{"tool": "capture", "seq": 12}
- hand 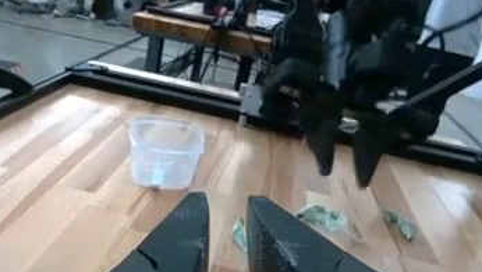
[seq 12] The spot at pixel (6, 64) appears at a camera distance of 341 centimeters.
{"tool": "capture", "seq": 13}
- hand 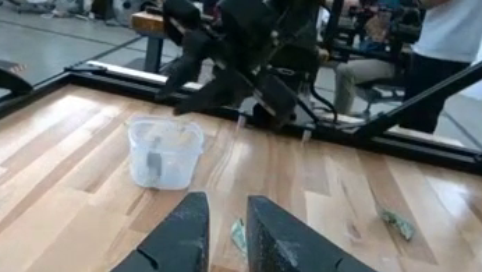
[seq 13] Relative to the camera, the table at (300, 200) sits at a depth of 54 centimeters.
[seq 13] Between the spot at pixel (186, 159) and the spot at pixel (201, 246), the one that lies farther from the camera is the spot at pixel (186, 159).
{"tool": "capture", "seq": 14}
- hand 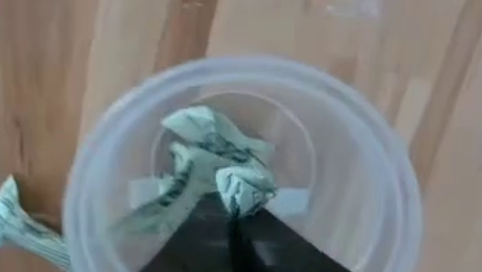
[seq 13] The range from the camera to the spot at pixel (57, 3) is 498 centimeters.
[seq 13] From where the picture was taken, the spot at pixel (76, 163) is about 51 centimeters away.
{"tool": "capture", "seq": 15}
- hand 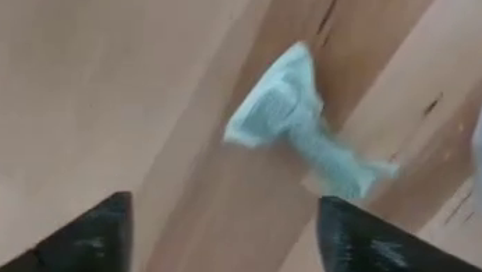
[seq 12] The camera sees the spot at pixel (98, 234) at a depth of 40 centimeters.
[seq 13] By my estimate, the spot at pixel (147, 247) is 8 centimeters from the camera.
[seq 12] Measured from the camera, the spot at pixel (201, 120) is 73 centimeters away.
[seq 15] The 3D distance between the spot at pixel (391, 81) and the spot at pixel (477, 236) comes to 6 centimeters.
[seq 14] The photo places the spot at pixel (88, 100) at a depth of 18 centimeters.
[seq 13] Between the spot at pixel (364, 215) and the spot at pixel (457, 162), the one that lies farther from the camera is the spot at pixel (457, 162).
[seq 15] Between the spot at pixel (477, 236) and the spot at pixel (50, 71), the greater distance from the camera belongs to the spot at pixel (477, 236).
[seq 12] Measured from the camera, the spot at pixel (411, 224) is 54 centimeters away.
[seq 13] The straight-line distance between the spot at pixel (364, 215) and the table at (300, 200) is 8 centimeters.
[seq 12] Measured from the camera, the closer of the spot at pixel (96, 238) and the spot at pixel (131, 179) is the spot at pixel (96, 238).
